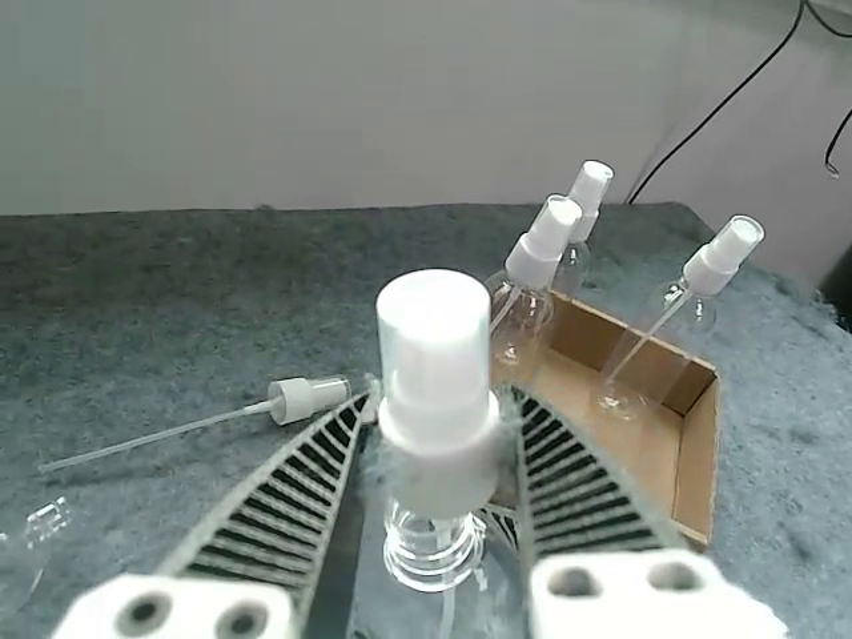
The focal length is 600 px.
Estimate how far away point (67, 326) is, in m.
0.34
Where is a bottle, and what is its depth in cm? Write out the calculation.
Pixel: (519, 289)
Edges: (489, 279), (550, 296)
Size in pixels = √((550 − 489)² + (296 − 279)²) = 63 px
Physical size ≈ 3.3 cm
Distance from the camera = focal length × physical size ÷ size in pixels = 600 × 3.3 ÷ 63 = 31.4 cm
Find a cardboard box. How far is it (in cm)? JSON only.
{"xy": [667, 449], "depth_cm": 37.7}
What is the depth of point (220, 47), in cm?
38.8
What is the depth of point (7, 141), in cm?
36.4
